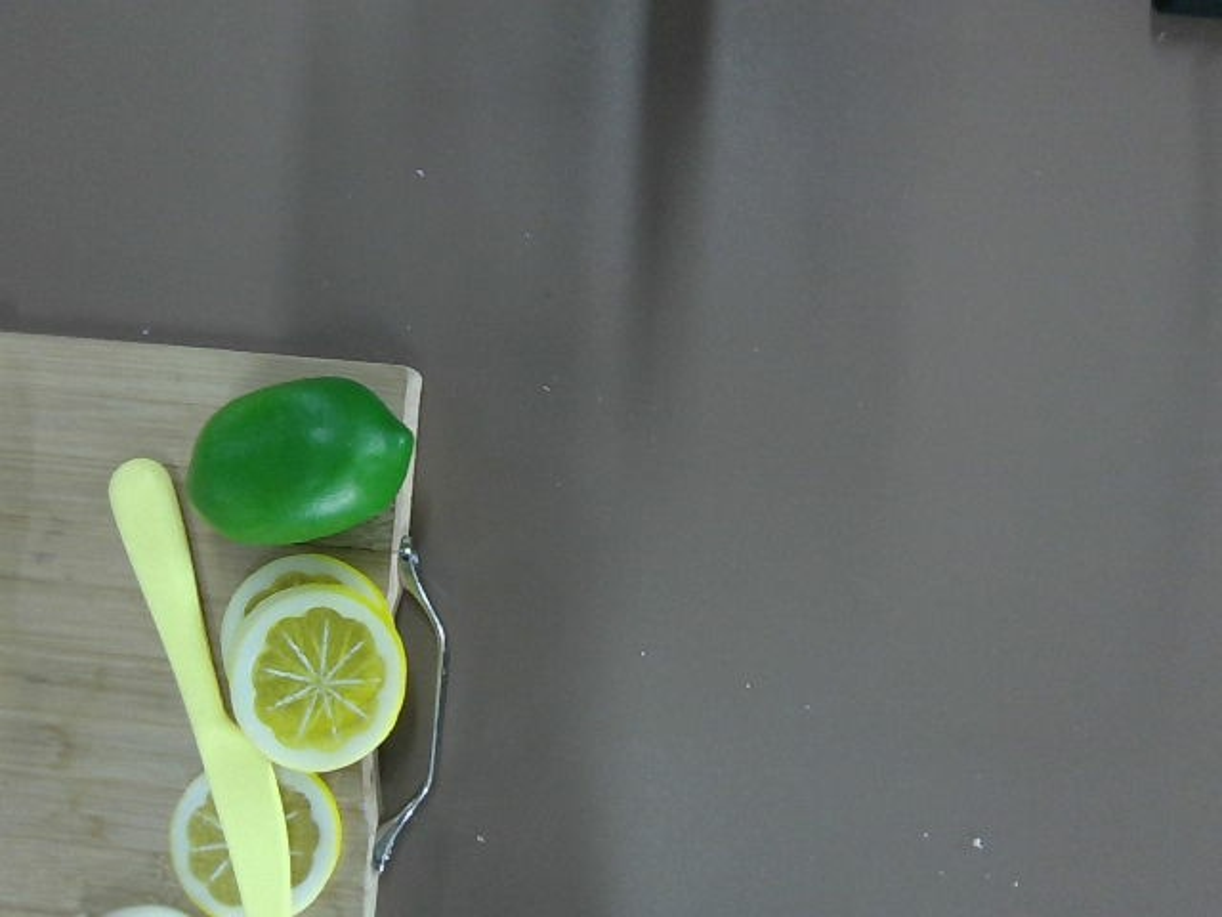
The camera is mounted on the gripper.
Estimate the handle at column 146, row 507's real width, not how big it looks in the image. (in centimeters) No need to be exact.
approximately 2cm
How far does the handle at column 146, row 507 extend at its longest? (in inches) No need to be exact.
approximately 4in
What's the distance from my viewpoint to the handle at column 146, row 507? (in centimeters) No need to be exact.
approximately 30cm
